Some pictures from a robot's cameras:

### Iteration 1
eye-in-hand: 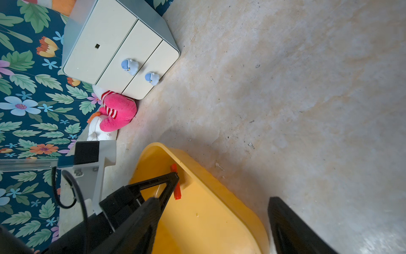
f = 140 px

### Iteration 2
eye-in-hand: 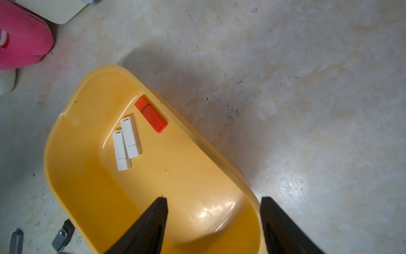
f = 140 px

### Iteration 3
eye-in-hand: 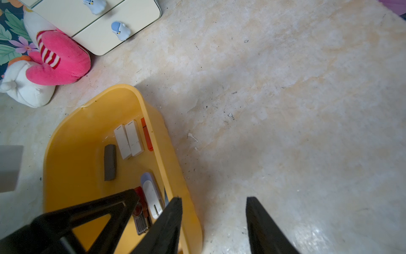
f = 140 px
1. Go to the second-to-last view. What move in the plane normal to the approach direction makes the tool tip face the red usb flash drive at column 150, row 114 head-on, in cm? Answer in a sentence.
It needs 8.2 cm left and 1.0 cm up.
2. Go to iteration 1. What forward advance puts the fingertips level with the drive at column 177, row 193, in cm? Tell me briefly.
10.4 cm ahead.
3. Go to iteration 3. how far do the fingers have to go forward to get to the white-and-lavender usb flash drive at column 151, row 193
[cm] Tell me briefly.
Around 7.2 cm forward.
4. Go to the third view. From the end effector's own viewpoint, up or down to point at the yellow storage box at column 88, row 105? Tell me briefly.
Up in the wrist-cam view.
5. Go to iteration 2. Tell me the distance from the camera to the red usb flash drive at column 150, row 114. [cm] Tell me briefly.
19.9 cm.
